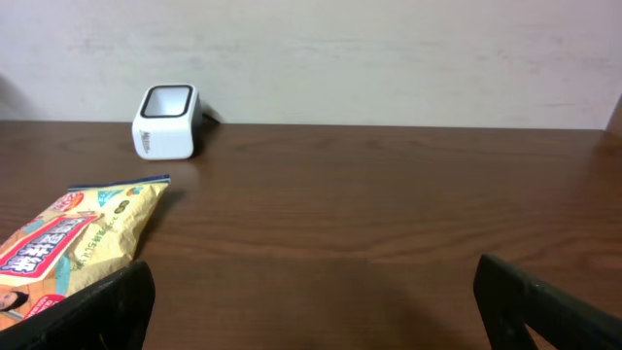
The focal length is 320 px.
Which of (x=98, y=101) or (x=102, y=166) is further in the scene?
(x=98, y=101)

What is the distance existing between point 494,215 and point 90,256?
43.0 cm

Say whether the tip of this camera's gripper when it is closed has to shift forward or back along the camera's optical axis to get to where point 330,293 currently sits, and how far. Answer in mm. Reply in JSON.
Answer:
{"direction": "forward", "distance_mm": 186}

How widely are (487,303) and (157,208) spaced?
0.377m

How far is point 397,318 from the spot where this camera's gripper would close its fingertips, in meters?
0.199

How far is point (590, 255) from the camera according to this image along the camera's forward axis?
1.046 ft

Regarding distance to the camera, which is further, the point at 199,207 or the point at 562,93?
the point at 562,93

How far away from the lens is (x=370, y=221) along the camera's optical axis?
0.362 metres

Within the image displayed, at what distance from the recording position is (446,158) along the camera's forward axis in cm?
49.0

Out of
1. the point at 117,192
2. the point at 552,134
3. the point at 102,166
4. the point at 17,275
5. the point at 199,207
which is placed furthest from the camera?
the point at 552,134

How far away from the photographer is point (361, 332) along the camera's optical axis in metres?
0.249

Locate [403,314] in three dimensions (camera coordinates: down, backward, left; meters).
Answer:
(0.117, -0.262, -0.080)

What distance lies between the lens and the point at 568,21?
1.611 feet

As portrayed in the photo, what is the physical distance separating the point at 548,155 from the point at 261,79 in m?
0.489

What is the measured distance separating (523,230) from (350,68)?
13.82 inches

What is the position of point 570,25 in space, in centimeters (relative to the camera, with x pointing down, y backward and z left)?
(-23.4, -49.4, -41.4)

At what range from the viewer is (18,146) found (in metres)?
0.522

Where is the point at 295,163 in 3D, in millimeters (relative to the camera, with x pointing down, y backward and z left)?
(-15, -474, 18)

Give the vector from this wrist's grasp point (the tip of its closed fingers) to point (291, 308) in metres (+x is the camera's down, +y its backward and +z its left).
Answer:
(0.080, -0.172, 0.014)

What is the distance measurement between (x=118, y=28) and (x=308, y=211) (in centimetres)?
44.5

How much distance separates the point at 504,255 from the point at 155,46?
0.585 metres

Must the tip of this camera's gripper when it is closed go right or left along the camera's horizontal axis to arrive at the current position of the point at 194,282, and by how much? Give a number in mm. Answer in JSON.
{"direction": "left", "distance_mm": 104}

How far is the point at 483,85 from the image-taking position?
1.794 feet

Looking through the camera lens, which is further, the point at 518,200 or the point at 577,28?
the point at 577,28

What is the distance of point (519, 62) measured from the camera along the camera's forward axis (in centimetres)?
52.5

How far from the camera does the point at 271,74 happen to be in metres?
0.546

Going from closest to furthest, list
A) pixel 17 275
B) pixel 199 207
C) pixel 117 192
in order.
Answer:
pixel 17 275, pixel 117 192, pixel 199 207
